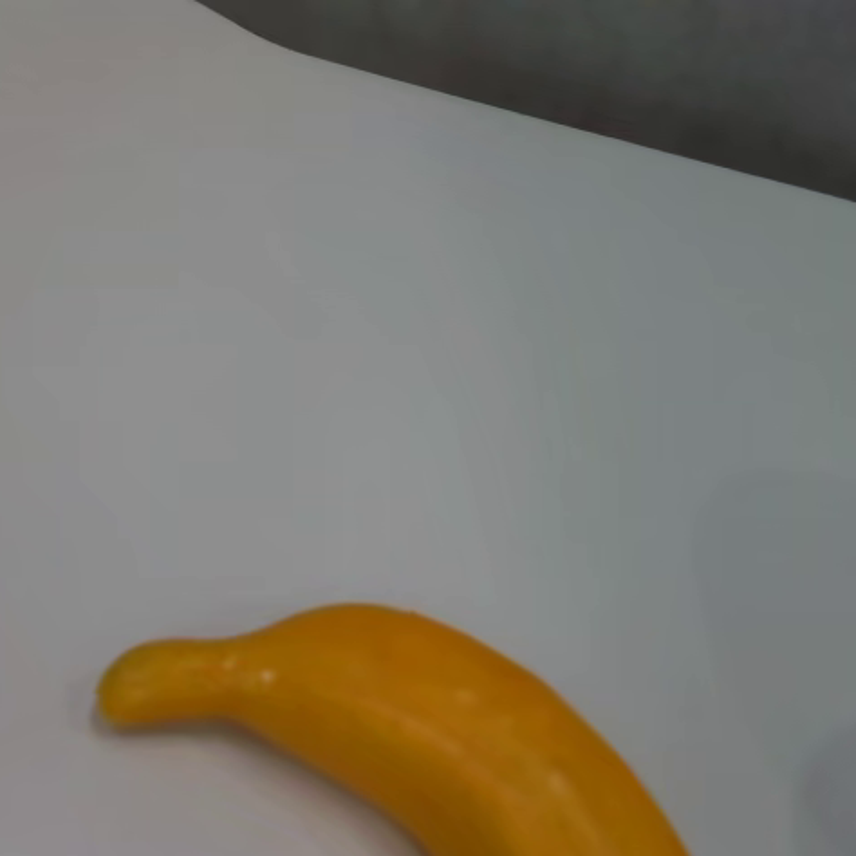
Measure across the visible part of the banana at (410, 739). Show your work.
Actual size ≈ 3.9 cm
Edge pixels: (381, 808), (457, 630)
Size in pixels = √((457 − 381)² + (808 − 630)²) = 194 px
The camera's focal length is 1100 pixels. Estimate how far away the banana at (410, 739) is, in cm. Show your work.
Distance = focal length × actual size / size in pixels = 1100 × 3.9 / 194 = 22.1 cm
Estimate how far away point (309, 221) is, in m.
0.37
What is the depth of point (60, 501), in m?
0.26
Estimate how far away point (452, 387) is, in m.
0.34
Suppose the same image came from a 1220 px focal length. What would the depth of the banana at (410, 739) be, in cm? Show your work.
Distance = focal length × actual size / size in pixels = 1220 × 3.9 / 194 = 24.5 cm
